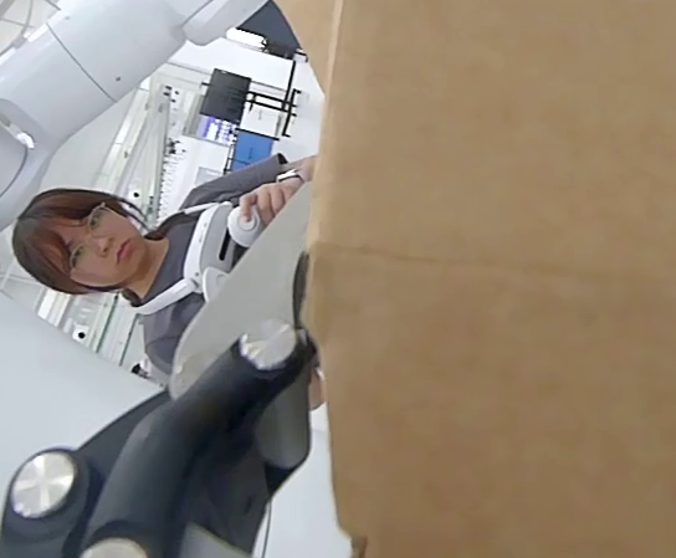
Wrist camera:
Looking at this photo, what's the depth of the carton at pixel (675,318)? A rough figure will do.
6 cm
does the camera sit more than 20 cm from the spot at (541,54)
No
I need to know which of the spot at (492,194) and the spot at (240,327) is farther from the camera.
The spot at (240,327)
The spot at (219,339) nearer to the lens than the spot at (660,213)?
No
